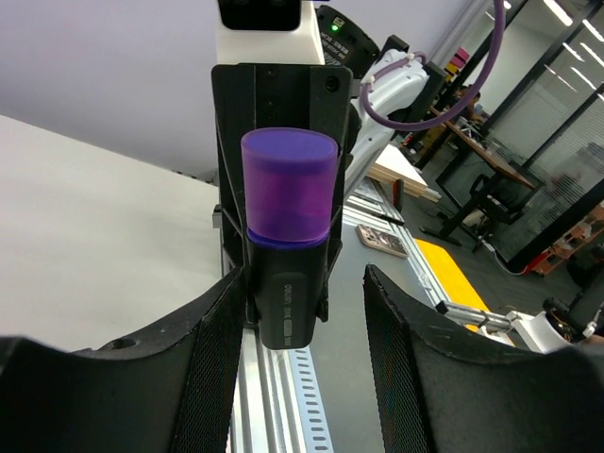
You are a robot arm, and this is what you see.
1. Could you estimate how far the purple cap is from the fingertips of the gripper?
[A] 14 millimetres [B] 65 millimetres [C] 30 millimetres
B
